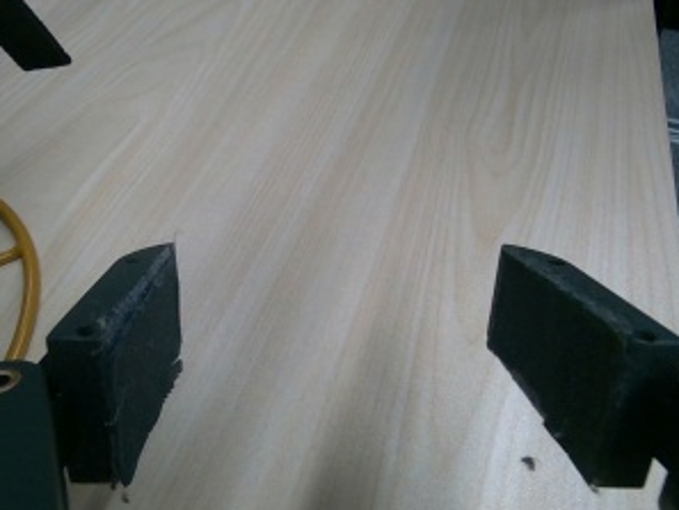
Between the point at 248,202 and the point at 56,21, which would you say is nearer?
the point at 248,202

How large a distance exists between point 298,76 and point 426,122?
0.227 ft

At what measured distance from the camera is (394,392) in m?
0.154

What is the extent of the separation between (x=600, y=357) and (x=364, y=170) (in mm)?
147

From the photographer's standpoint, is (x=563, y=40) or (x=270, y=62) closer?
(x=270, y=62)

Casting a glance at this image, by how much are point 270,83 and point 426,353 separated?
15.5 cm

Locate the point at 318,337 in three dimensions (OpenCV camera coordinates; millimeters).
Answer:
(-7, 27, 163)

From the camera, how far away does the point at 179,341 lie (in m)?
0.104

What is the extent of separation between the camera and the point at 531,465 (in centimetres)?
14.5

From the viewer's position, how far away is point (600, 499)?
14.1 cm

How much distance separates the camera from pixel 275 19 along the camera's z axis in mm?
281

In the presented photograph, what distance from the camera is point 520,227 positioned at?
198 millimetres

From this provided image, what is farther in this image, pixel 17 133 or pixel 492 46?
pixel 492 46

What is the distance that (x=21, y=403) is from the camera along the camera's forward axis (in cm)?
5.8

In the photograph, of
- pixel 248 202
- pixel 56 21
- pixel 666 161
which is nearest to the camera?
pixel 248 202

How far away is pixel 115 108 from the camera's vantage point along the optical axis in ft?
0.738

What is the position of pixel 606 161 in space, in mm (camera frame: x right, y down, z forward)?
(115, -41, 224)

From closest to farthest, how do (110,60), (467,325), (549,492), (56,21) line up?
(549,492) < (467,325) < (110,60) < (56,21)

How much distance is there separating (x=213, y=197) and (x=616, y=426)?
158 mm

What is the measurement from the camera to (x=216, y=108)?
229 millimetres

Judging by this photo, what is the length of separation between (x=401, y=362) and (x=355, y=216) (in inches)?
2.44

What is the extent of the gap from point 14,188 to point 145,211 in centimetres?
5.9

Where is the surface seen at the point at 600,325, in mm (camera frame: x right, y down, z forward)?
(38, 10, 76)
